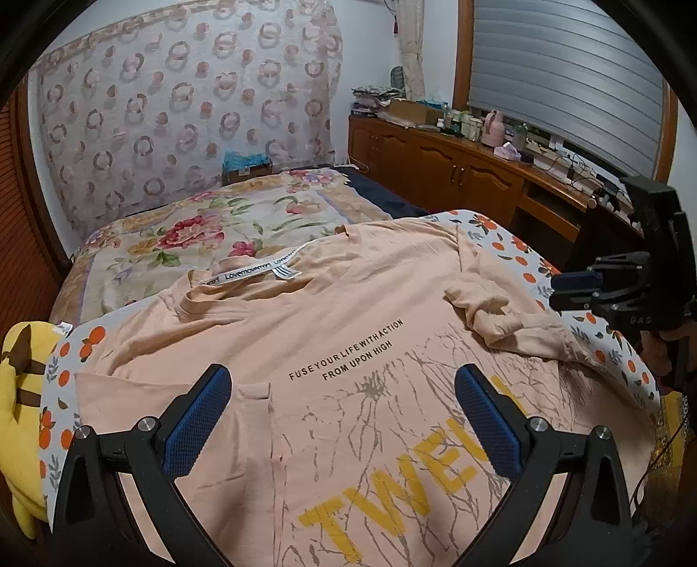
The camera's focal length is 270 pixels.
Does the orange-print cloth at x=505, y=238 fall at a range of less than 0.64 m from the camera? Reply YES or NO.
YES
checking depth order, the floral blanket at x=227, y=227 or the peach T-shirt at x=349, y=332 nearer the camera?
peach T-shirt
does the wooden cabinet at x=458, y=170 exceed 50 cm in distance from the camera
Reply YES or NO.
YES
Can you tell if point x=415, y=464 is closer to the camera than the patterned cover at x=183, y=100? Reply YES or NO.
YES
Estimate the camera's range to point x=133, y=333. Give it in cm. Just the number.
21.0
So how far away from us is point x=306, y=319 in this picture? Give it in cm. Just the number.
23.7
